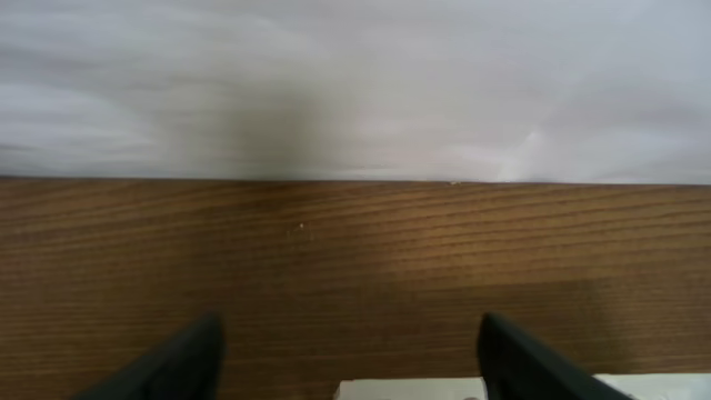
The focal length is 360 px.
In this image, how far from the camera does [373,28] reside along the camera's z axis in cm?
17.2

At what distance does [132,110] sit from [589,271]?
313mm

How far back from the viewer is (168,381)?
0.067 m

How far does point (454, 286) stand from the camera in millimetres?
234

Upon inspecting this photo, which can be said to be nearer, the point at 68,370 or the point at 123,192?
the point at 68,370

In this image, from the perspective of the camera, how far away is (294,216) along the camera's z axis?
0.255 metres

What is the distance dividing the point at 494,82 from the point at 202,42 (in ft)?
0.512

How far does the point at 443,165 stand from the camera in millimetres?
261

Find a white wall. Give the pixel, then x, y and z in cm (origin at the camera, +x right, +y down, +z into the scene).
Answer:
(356, 77), at (0.5, -6.7, 19.6)

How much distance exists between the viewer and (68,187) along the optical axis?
0.840ft

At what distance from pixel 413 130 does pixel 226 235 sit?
0.469ft

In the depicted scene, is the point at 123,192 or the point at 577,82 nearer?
the point at 577,82

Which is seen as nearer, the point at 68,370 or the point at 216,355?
the point at 216,355

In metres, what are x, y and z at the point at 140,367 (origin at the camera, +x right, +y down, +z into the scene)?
(-0.039, 0.031, 0.067)

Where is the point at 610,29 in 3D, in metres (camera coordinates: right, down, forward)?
(0.130, -0.085, 0.177)

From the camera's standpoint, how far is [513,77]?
0.199 meters

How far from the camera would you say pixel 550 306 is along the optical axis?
0.759 ft

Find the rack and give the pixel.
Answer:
(467,390)

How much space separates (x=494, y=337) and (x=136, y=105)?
218 mm
